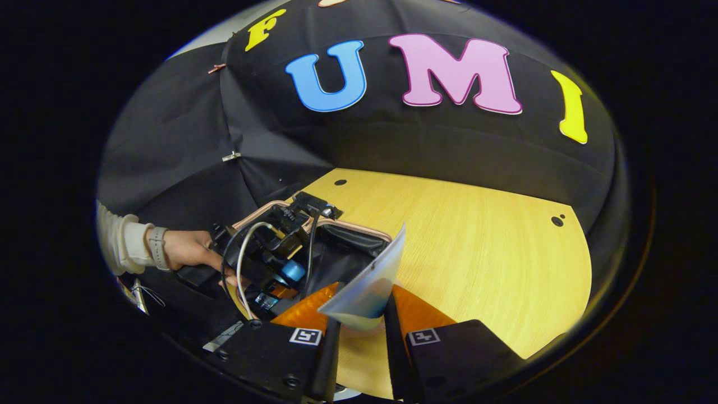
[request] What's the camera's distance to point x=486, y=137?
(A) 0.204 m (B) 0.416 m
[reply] (B)
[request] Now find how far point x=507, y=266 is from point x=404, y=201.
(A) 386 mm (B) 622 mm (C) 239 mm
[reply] (A)
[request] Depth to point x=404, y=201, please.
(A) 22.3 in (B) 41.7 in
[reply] (A)
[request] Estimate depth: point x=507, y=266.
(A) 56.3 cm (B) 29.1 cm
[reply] (B)
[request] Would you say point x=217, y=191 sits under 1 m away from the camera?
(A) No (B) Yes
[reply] (B)
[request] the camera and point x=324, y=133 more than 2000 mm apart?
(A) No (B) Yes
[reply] (A)
